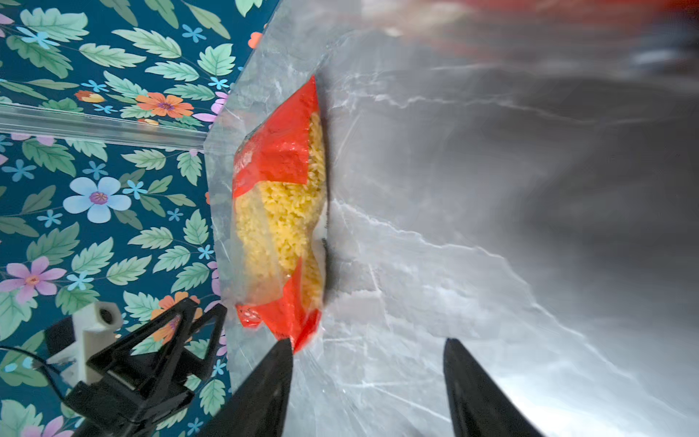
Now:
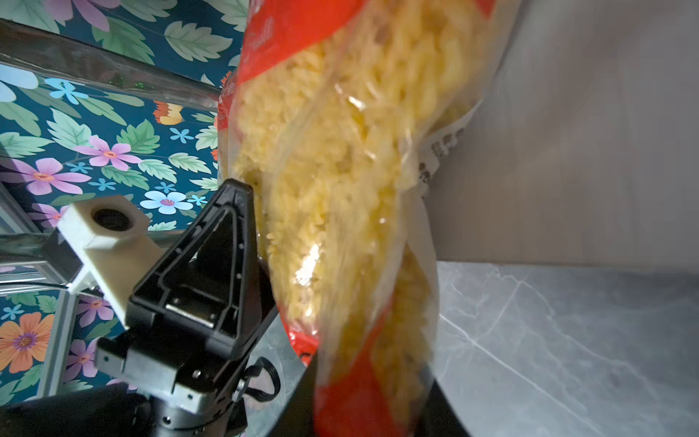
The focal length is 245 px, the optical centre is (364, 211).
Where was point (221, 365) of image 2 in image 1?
moved
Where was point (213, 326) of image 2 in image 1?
moved
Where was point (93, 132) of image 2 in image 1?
out of view
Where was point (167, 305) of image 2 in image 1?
moved
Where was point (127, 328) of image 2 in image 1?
moved
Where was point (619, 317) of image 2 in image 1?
out of view
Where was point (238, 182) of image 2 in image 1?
moved
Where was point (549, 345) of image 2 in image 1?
out of view
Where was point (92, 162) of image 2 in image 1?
out of view
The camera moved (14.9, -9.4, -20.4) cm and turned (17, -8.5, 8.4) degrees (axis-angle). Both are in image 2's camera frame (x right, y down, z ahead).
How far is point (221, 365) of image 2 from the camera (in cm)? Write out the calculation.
Match in image 1: it moved, so can't triangulate
Estimated depth ~ 12.3 cm
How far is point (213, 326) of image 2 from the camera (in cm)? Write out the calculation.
Match in image 1: it moved, so can't triangulate
Estimated depth ~ 12.1 cm
